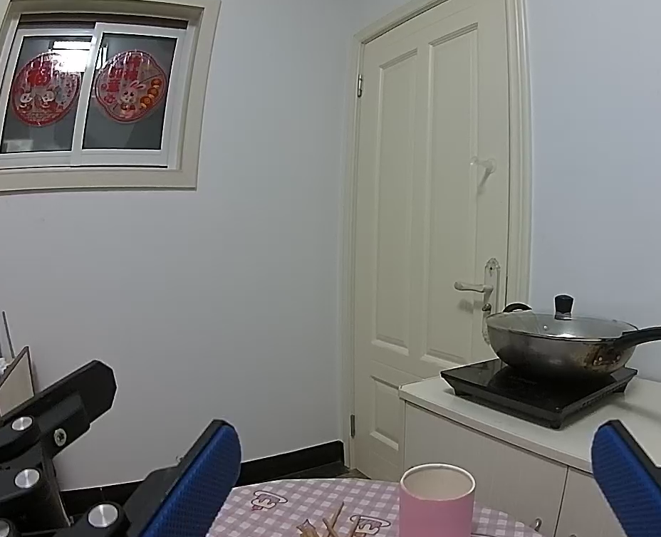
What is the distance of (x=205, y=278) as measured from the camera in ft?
5.665

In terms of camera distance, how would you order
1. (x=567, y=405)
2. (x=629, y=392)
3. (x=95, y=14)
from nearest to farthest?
(x=567, y=405)
(x=629, y=392)
(x=95, y=14)

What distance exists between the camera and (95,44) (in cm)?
150.9

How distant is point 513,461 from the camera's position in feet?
1.969

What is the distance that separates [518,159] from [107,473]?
1.895 meters

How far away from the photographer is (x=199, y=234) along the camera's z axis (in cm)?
170.5

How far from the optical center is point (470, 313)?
133.1 cm

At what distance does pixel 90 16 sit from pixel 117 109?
0.480m

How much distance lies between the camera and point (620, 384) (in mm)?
710

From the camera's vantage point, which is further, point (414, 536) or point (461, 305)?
point (461, 305)

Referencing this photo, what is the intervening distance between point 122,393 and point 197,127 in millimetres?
1079

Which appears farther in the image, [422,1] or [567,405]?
[422,1]

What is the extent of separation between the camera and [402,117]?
1.635 m

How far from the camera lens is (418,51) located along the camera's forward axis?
1.545 metres

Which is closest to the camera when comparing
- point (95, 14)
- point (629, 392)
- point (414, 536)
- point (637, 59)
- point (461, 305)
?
point (414, 536)

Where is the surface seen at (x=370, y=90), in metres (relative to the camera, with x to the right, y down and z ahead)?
(0.148, -0.778, 1.818)

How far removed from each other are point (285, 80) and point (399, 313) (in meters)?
1.128

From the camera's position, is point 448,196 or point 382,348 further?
point 382,348

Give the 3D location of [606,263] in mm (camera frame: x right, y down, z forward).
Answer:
(663, -22, 920)

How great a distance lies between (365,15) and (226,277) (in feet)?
4.473

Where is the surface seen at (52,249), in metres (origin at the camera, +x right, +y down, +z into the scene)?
(-1.064, -0.088, 1.427)

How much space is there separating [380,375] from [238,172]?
3.344 feet

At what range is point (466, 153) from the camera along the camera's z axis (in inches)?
52.72
